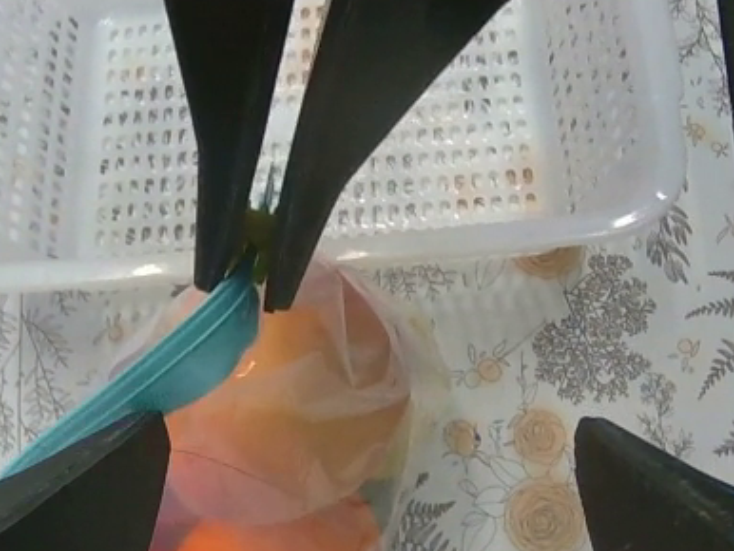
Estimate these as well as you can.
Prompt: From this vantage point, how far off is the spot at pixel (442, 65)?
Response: 95 mm

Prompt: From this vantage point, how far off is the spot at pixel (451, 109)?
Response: 448 mm

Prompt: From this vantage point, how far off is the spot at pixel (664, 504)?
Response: 101 mm

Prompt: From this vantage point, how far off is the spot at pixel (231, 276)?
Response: 136 mm

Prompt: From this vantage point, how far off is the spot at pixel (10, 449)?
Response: 400 mm

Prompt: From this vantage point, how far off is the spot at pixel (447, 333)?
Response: 398 mm

